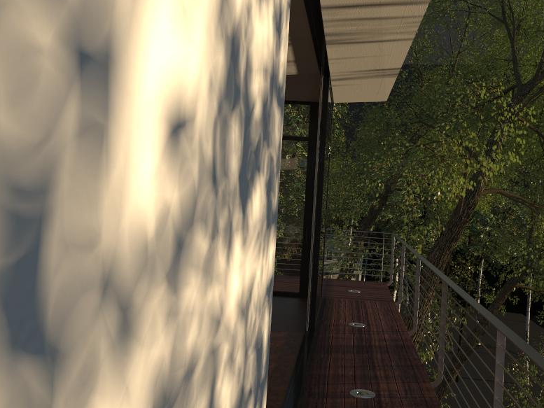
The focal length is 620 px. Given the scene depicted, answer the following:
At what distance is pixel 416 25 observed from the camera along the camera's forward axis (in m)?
4.50

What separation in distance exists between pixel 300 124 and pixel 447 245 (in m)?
4.15

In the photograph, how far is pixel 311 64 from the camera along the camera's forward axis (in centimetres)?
545

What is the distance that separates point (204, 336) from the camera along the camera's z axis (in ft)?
1.40

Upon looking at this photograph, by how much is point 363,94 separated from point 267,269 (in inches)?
278

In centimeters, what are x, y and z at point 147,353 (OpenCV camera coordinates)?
(-6, 7, 30)

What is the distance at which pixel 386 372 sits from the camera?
15.5ft

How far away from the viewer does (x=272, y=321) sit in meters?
6.38

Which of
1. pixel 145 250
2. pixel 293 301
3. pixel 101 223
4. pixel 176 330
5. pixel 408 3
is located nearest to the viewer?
pixel 101 223

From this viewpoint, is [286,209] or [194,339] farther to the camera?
[286,209]

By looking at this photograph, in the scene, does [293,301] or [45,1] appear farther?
[293,301]

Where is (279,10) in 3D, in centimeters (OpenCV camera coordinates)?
(1, -22, 71)

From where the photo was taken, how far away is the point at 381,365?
4.91 metres

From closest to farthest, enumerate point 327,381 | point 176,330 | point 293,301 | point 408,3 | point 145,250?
1. point 145,250
2. point 176,330
3. point 408,3
4. point 327,381
5. point 293,301

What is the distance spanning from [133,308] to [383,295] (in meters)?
8.24

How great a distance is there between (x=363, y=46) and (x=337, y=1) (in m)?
1.32

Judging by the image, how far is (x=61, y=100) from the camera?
0.19 meters

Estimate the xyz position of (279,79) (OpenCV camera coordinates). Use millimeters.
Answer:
(10, -154, 758)

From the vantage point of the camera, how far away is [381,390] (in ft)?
14.1

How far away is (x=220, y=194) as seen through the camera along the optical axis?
448 millimetres

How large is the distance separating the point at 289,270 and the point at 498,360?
5076mm

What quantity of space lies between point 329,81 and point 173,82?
5.81 metres

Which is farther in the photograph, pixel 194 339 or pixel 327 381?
pixel 327 381
